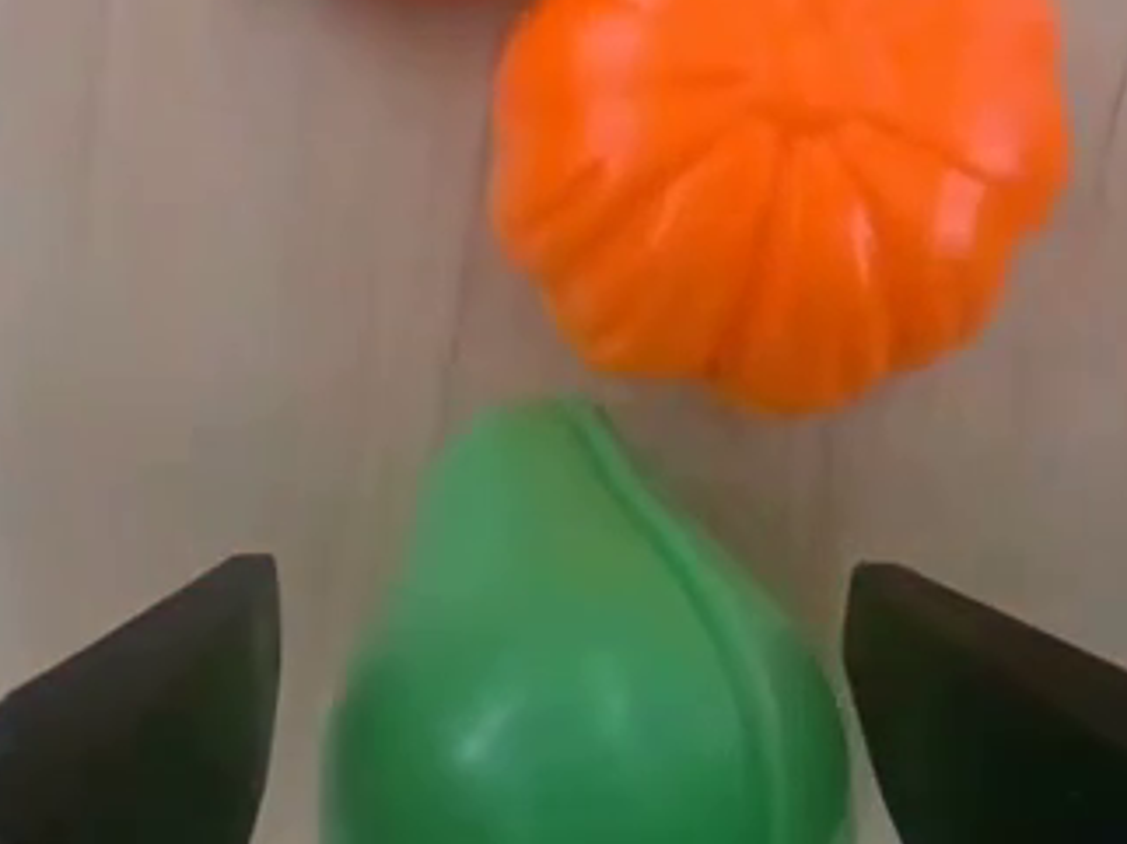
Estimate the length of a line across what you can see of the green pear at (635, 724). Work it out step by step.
Actual span: about 4.6 cm
Endpoints: (327, 734), (845, 718)
Apparent span = sqrt((845 - 327)^2 + (734 - 718)^2) = 518 px
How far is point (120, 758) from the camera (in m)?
0.06
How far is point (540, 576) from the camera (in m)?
0.10
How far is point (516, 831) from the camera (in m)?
0.09
